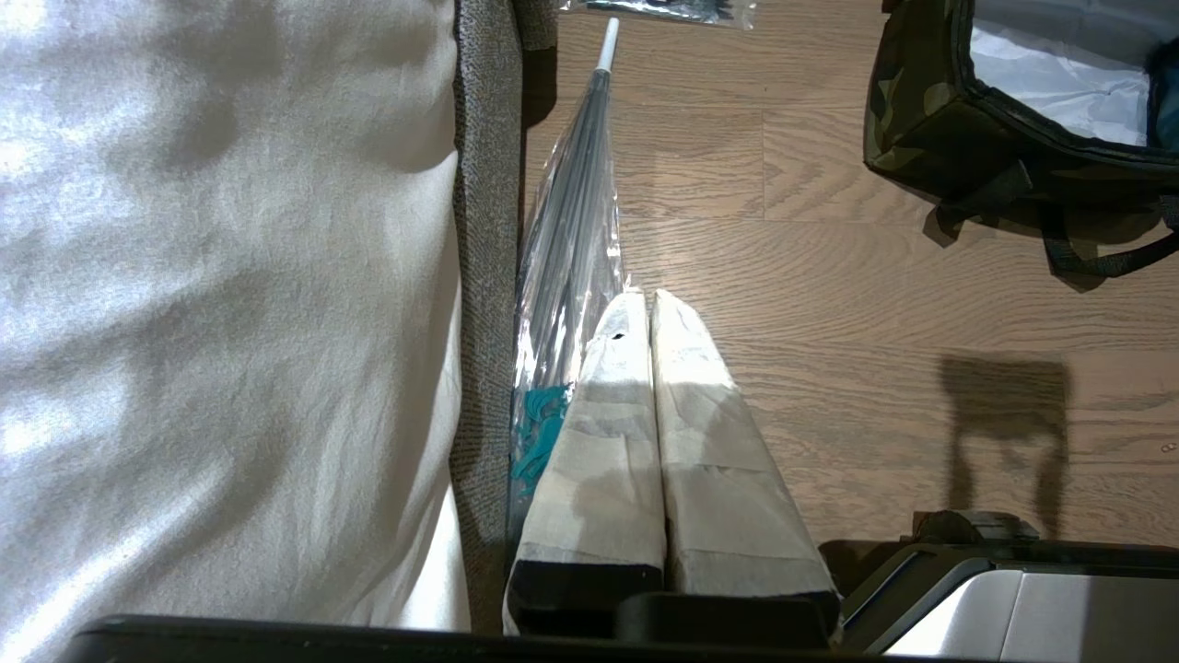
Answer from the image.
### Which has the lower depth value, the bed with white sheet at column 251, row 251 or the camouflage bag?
the bed with white sheet

